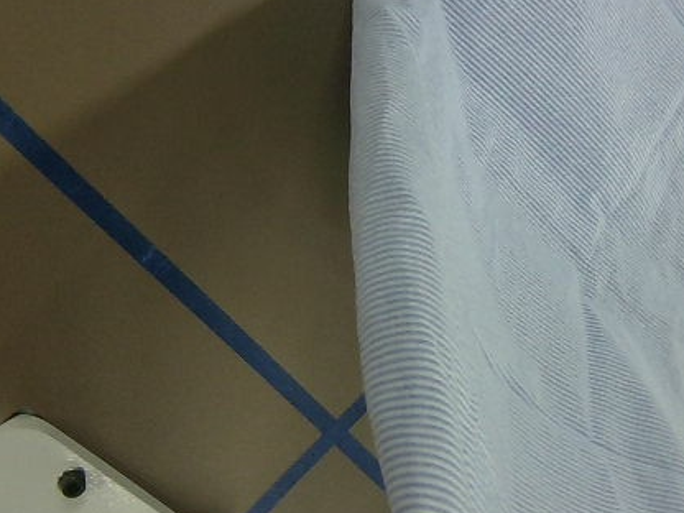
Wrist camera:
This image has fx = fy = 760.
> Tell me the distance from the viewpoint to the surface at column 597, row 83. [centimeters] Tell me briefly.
I'd estimate 38.9 centimeters.
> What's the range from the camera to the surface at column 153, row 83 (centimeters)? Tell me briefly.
Roughly 32.4 centimeters from the viewpoint.
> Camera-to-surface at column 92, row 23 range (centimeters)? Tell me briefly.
30.9 centimeters.
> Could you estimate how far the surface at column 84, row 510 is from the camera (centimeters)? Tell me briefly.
That's 34.3 centimeters.
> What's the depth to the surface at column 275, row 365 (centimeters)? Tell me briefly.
The surface at column 275, row 365 sits about 37.6 centimeters away.
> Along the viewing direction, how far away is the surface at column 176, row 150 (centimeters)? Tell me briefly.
It's about 33.4 centimeters away.
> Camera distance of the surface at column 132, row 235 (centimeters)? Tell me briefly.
Its depth is about 33.3 centimeters.
